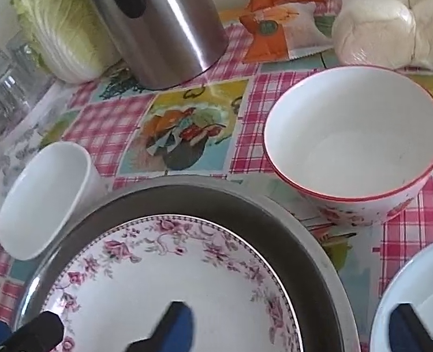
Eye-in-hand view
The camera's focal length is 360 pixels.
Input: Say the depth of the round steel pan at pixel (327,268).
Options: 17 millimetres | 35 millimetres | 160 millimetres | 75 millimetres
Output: 160 millimetres
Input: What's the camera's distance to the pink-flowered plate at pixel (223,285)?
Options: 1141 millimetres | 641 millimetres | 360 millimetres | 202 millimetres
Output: 202 millimetres
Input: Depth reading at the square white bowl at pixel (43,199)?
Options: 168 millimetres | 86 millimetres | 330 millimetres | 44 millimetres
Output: 330 millimetres
